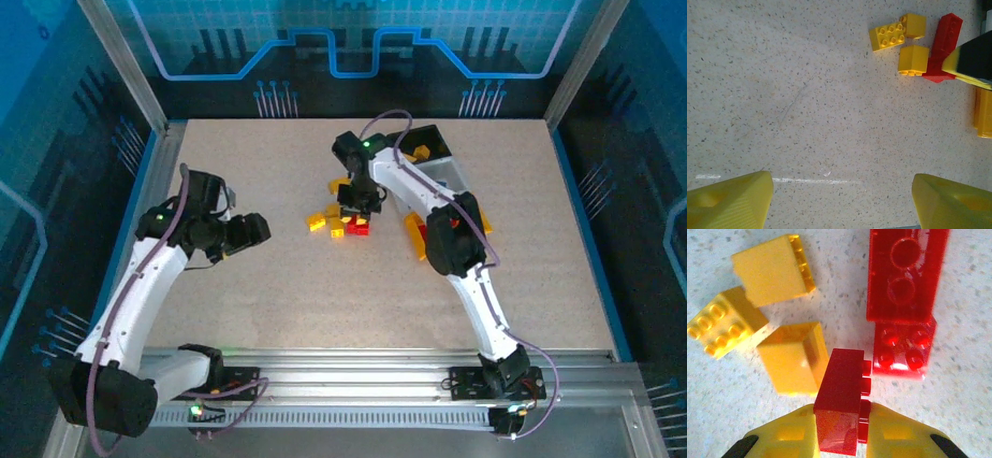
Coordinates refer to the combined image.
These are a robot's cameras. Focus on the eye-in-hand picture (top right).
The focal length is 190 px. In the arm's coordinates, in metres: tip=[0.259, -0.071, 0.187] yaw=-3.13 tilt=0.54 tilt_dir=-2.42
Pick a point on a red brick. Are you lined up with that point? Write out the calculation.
Red brick: at (942, 48)
Where the gripper would land: (788, 124)
Offset right in the image ≈ 0.253 m
Offset up in the image ≈ 0.118 m
Image right, in the arm's axes = (cos(yaw), sin(yaw)) = (cos(-3.13), sin(-3.13)) = (-1.000, -0.012)
Image up, in the arm's axes = (-sin(yaw), cos(yaw)) = (0.012, -1.000)
Move = offset right · image right + offset up · image up = 0.253 · (-1.000, -0.012) + 0.118 · (0.012, -1.000) = (-0.252, -0.121) m
Goal = tip + move = (0.259, -0.071) + (-0.252, -0.121) = (0.007, -0.192) m
Length of the move = √((-0.252)² + (-0.121)²) = 0.280 m
Lined up (within 0.02 m)? 0.280 ≥ 0.02, so no
